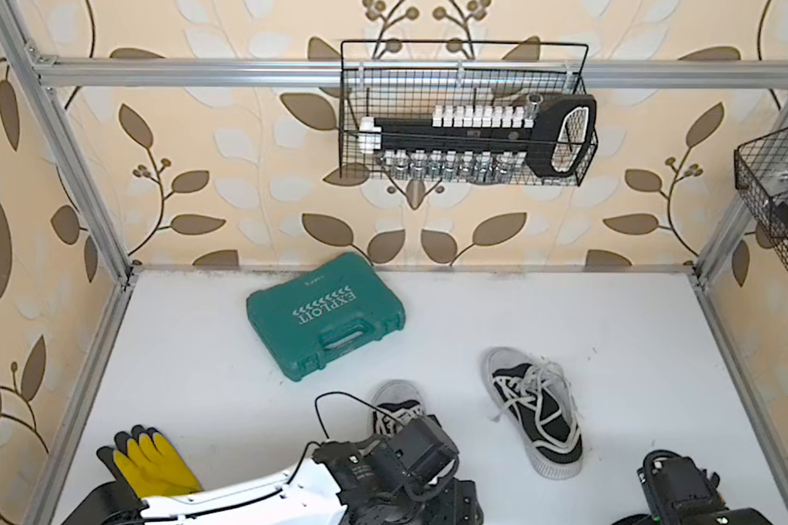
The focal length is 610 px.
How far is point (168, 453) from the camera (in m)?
0.966
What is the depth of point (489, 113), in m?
0.828
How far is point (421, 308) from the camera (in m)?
1.179
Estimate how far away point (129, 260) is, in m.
1.261
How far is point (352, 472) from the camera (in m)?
0.592
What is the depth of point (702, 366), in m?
1.094
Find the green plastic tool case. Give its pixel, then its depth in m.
(317, 315), 1.089 m
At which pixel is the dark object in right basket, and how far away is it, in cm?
(783, 217), 78.3 cm
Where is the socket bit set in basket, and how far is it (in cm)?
(554, 134), 85.3 cm
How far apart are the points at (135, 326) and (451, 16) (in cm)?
77.6
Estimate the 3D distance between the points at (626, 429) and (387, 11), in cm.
74.7
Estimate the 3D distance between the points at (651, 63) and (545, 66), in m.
0.163
